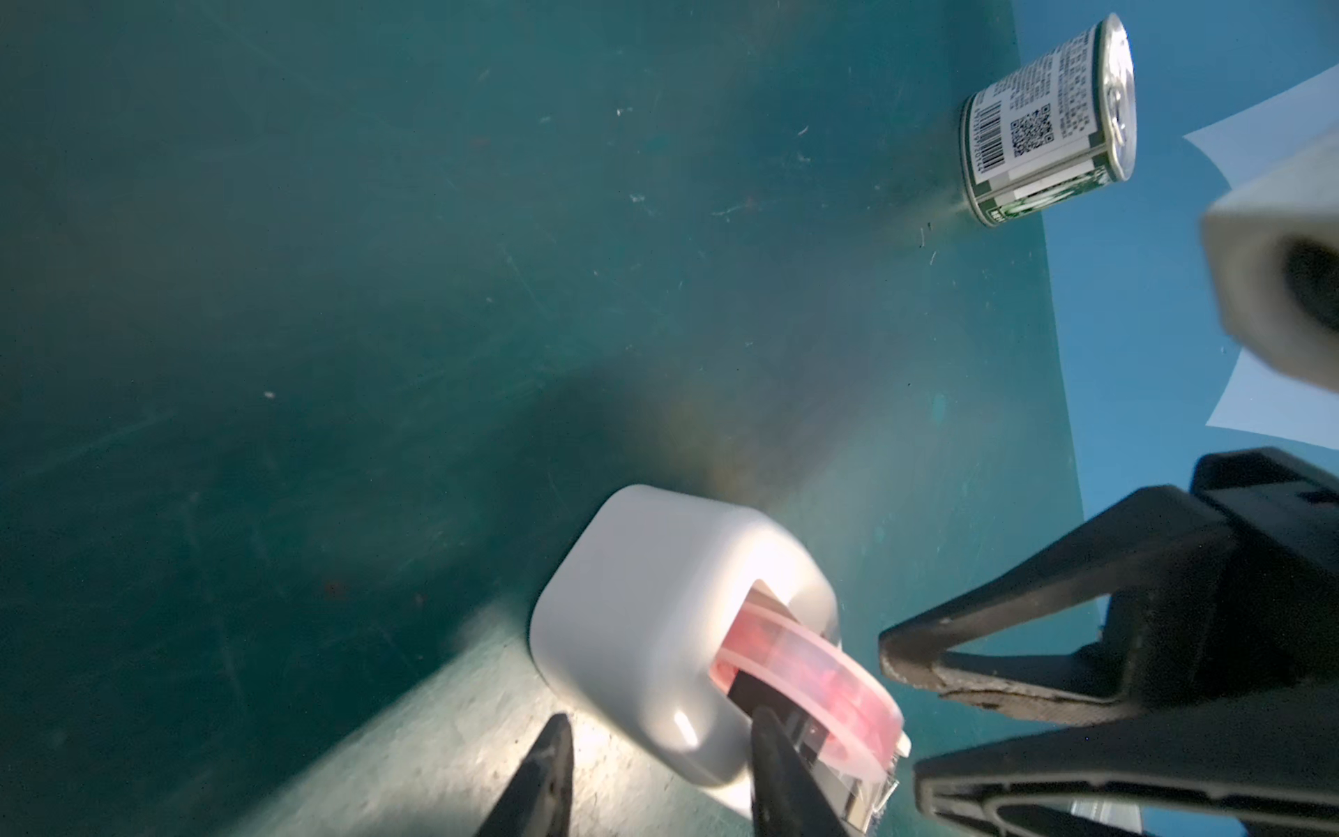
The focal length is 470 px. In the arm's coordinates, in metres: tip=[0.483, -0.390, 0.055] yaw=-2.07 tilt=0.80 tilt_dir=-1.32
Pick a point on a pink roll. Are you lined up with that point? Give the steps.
Pink roll: pixel (797, 674)
Where the gripper would land if lowered straight down: (665, 694)
Offset right in the image: about 0.022 m
Offset up in the image: about 0.003 m
Image right, in the arm's axes = (cos(yaw), sin(yaw)) = (cos(-2.07), sin(-2.07)) = (-0.479, -0.878)
Image up, in the arm's axes = (-sin(yaw), cos(yaw)) = (0.878, -0.479)
Move = offset right * image right + offset up * image up = 0.022 * (-0.479, -0.878) + 0.003 * (0.878, -0.479) = (-0.008, -0.021) m
New position = tip + move = (0.483, -0.390) + (-0.008, -0.021) = (0.475, -0.411) m
Distance to move = sqrt((-0.008)^2 + (-0.021)^2) = 0.022 m
Lined up (within 0.02 m)? 0.022 >= 0.02, so no
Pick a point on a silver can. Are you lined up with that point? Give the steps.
Silver can: pixel (1049, 118)
Where the gripper would land if lowered straight down: (665, 694)
Offset right in the image: about 0.231 m
Offset up in the image: about 0.199 m
Image right, in the arm's axes = (cos(yaw), sin(yaw)) = (cos(-2.07), sin(-2.07)) = (-0.479, -0.878)
Image up, in the arm's axes = (-sin(yaw), cos(yaw)) = (0.878, -0.479)
Move = offset right * image right + offset up * image up = 0.231 * (-0.479, -0.878) + 0.199 * (0.878, -0.479) = (0.064, -0.298) m
New position = tip + move = (0.483, -0.390) + (0.064, -0.298) = (0.547, -0.688) m
Distance to move = sqrt(0.064^2 + (-0.298)^2) = 0.305 m
Lined up (within 0.02 m)? 0.305 >= 0.02, so no
